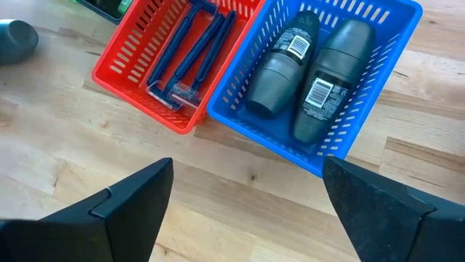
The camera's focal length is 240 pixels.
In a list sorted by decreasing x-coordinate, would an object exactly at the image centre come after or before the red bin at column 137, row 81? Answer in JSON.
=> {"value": "before"}
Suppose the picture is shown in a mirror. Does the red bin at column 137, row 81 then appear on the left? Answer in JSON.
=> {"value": "no"}
